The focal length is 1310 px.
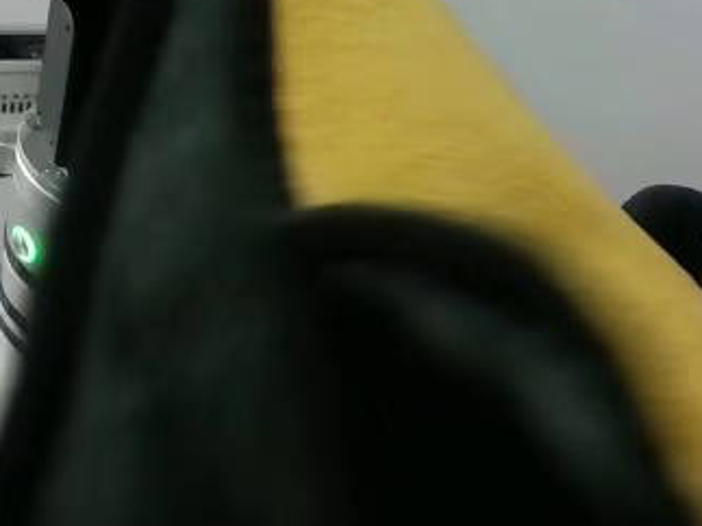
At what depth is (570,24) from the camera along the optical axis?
0.770 meters

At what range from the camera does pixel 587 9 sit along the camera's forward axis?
2.533 ft

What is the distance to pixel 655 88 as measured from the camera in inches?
30.69

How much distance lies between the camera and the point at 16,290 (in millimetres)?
438

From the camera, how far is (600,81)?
0.773 metres

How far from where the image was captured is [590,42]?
2.533ft

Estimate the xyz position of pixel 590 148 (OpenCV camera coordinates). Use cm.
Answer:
(14.2, -6.8, 77.2)

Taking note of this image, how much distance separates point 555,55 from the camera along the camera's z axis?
2.519 feet

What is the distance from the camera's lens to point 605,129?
773mm

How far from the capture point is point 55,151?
39.8 centimetres
